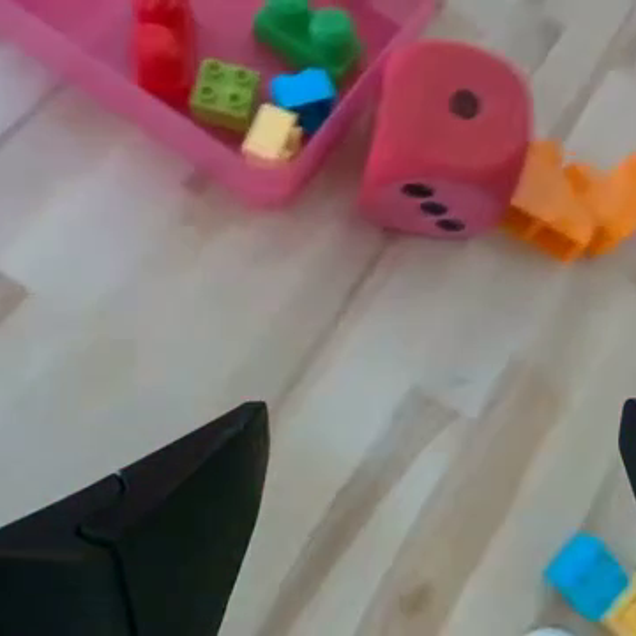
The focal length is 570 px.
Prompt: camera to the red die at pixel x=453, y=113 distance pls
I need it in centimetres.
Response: Depth: 28.9 centimetres.

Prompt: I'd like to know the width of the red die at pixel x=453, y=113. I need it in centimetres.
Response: Something like 7.6 centimetres.

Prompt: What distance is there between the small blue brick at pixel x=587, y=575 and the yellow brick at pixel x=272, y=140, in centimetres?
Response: Somewhere around 29.2 centimetres.

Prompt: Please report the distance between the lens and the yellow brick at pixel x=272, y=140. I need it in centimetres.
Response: Maybe 31.6 centimetres.

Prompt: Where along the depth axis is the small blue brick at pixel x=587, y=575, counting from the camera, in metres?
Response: Depth: 0.306 metres.

